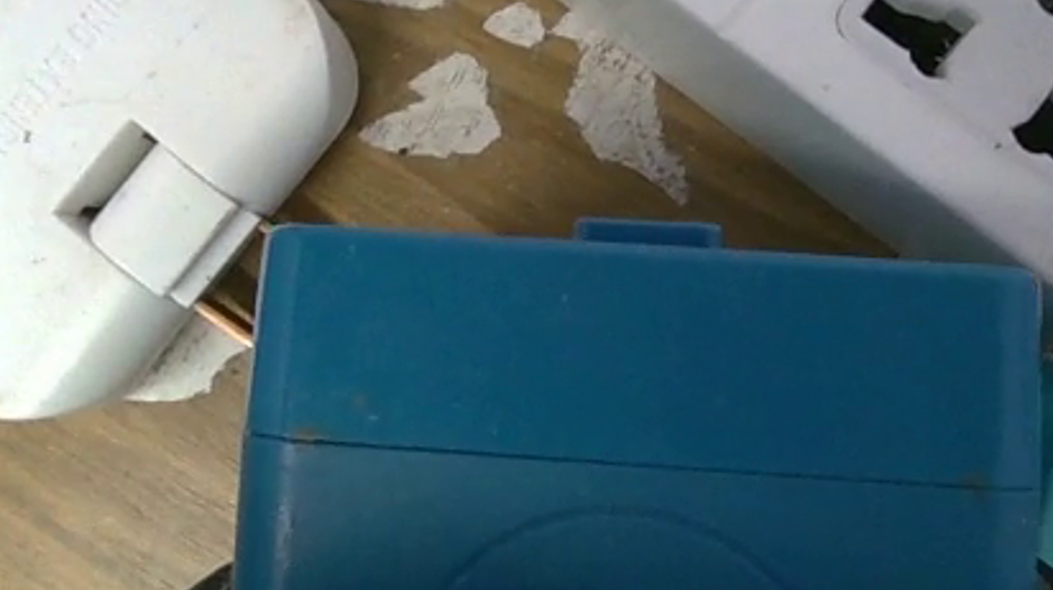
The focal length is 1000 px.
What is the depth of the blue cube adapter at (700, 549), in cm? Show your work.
Real size ≈ 5.8 cm
Endpoints: (238, 549), (1033, 549)
Size in pixels = 1033 - 238 = 795 px
Depth = focal length * real size / size in pixels = 1000 * 5.8 / 795 = 7.3 cm
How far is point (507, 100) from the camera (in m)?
0.133
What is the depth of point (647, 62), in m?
0.131
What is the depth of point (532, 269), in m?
0.073
